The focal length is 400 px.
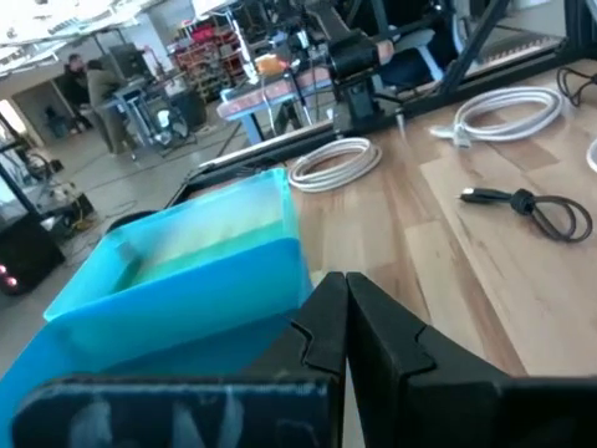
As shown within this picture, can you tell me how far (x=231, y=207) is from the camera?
1.956ft

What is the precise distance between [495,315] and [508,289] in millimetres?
29

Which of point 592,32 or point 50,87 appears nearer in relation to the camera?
point 592,32

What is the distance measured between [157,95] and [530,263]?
16.848ft

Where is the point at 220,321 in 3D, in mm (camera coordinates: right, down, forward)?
(-73, 92, 381)

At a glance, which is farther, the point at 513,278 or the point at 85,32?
the point at 85,32

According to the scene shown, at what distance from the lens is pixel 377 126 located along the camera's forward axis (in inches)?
27.99

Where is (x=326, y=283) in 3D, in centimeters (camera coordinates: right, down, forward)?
(0.7, 1.4, 9.7)

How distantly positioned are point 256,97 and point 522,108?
56.75 inches

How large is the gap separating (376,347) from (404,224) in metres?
0.369

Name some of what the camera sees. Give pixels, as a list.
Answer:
- black cable [535, 213]

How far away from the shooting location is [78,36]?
4.489m

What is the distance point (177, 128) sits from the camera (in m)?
5.001

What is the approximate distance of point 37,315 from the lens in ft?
8.856

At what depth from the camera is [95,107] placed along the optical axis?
183.15 inches

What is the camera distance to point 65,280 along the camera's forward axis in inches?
120.37

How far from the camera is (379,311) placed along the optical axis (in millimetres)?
79

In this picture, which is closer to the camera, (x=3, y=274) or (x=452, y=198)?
(x=452, y=198)
